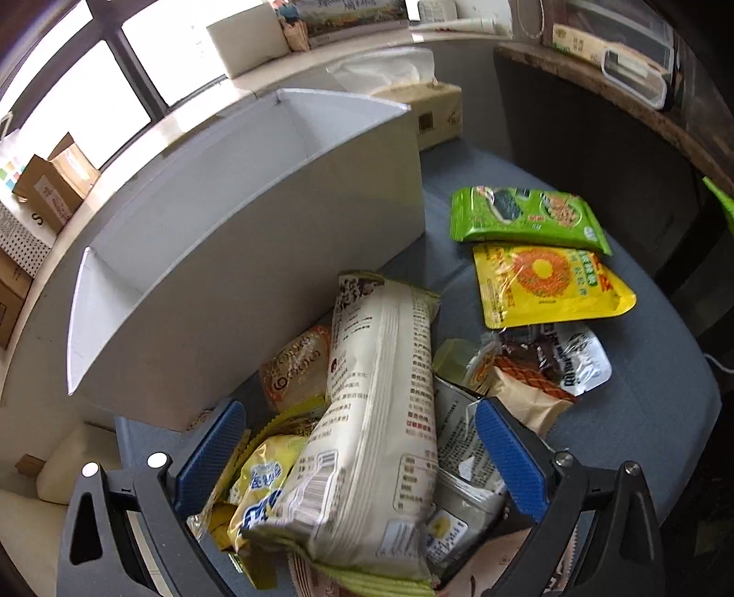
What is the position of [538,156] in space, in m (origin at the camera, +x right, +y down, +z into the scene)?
(0.543, -0.499, 0.639)

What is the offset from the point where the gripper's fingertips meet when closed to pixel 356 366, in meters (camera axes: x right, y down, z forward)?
(-0.002, -0.015, -0.012)

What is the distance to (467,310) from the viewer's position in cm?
20.2

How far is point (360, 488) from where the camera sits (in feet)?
0.267

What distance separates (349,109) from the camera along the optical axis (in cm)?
18.5

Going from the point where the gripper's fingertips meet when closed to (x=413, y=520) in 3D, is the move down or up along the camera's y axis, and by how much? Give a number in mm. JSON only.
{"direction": "down", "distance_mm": 36}

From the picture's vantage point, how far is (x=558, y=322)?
158mm

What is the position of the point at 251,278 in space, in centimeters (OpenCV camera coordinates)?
(-6.4, -2.3, 15.3)

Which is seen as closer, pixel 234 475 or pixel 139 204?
pixel 234 475

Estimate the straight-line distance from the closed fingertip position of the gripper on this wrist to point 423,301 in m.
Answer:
0.071

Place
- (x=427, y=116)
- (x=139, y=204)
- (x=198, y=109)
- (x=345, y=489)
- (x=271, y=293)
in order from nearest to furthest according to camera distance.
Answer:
(x=345, y=489), (x=271, y=293), (x=139, y=204), (x=427, y=116), (x=198, y=109)

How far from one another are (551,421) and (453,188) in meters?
0.241

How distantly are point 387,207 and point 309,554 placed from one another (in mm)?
203

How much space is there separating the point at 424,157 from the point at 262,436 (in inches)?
13.18

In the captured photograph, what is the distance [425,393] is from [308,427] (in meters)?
0.078

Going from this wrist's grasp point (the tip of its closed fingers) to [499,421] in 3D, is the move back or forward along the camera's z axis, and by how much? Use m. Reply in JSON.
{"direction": "back", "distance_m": 0.041}

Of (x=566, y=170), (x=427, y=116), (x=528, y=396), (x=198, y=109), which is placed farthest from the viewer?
(x=566, y=170)

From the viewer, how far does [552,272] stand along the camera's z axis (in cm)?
17.3

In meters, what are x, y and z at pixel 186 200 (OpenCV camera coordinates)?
(-0.200, -0.133, 0.254)

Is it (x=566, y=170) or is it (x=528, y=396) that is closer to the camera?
(x=528, y=396)

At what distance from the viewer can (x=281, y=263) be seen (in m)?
0.162

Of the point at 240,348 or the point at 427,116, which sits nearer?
the point at 240,348

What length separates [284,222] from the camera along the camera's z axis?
0.144m

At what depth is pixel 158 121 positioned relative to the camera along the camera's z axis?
0.496m

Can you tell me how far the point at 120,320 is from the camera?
0.208 m

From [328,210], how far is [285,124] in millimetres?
209

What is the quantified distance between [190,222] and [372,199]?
23.4 cm
